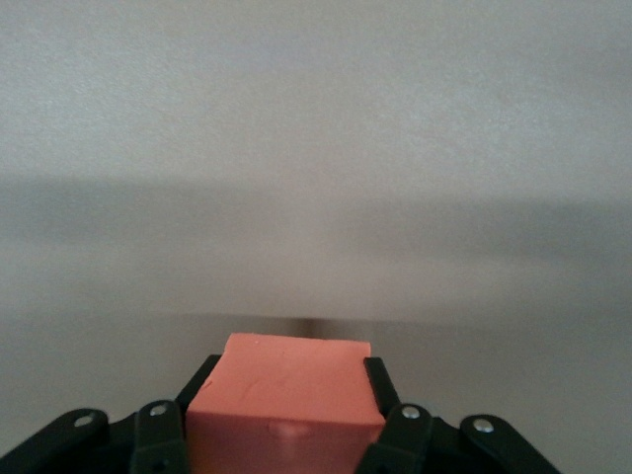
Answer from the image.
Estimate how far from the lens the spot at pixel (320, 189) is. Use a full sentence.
From the viewpoint of this photo, the spot at pixel (320, 189) is 0.190 m away.
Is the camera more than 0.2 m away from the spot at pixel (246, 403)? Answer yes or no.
No
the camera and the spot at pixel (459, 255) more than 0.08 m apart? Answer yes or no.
Yes
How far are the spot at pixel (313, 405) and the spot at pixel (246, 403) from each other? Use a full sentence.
The distance from the spot at pixel (313, 405) to the spot at pixel (246, 403) is 0.021 m.
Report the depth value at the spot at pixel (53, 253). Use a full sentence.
The camera is separated from the spot at pixel (53, 253) by 0.194 m.
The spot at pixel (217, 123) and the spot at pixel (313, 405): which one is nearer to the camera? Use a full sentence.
Of the spot at pixel (217, 123) and the spot at pixel (313, 405), the lower depth value goes to the spot at pixel (313, 405).
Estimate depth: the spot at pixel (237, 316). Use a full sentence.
From the lens, the spot at pixel (237, 316) is about 0.203 m away.
